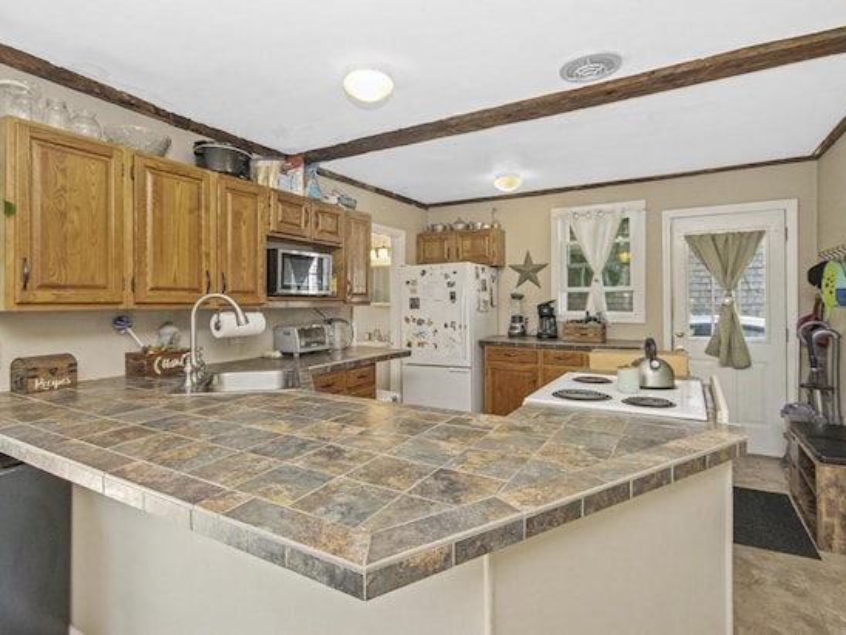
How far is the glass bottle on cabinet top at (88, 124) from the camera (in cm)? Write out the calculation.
Edge pixels: (70, 126), (101, 126)
Real size ~ 14.8 cm
Size in the image = 101 - 70 = 31 px
Focal length ~ 490 px
Distance = focal length * real size / size in the image = 490 * 14.8 / 31 = 233.9 cm
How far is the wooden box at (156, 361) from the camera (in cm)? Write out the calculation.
Edge pixels: (124, 363), (186, 363)
Real size ~ 32.6 cm
Size in the image = 186 - 124 = 62 px
Distance = focal length * real size / size in the image = 490 * 32.6 / 62 = 257.6 cm
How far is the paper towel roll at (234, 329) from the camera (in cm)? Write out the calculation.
Edge pixels: (209, 326), (266, 321)
Real size ~ 28.4 cm
Size in the image = sqrt((266 - 209)**2 + (326 - 321)**2) = 57 px
Distance = focal length * real size / size in the image = 490 * 28.4 / 57 = 244.1 cm
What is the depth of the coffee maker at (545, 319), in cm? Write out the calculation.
Edge pixels: (545, 301), (548, 339)
Real size ~ 37.9 cm
Size in the image = sqrt((548 - 545)**2 + (339 - 301)**2) = 38 px
Distance = focal length * real size / size in the image = 490 * 37.9 / 38 = 488.7 cm
